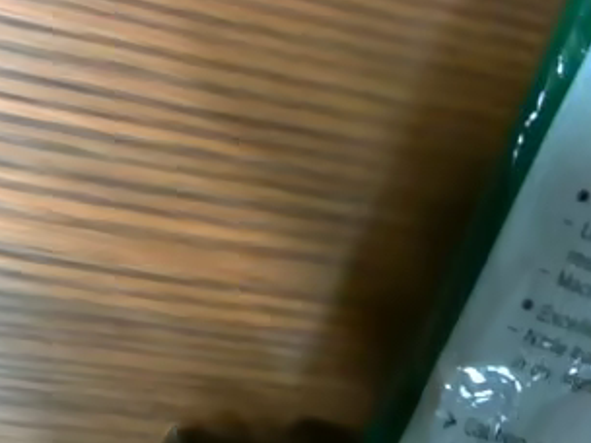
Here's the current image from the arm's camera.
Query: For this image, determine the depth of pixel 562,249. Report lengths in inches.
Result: Its depth is about 4.0in.
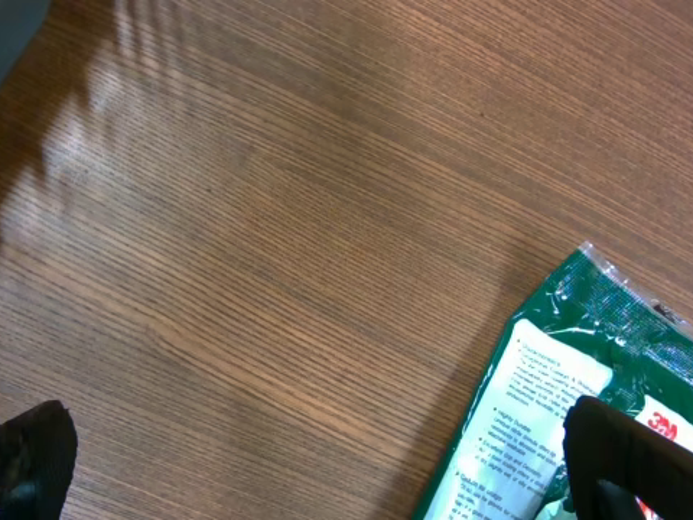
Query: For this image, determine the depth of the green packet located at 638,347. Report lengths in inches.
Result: Its depth is about 9.3in.
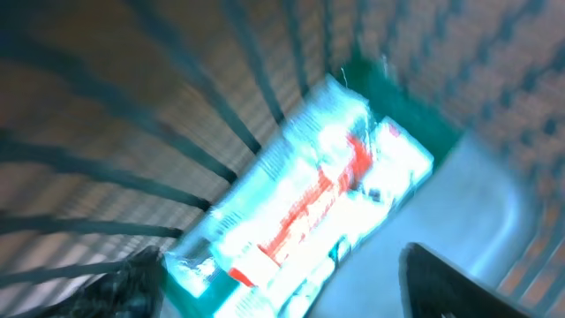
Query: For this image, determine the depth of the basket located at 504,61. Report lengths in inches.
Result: Its depth is about 7.3in.
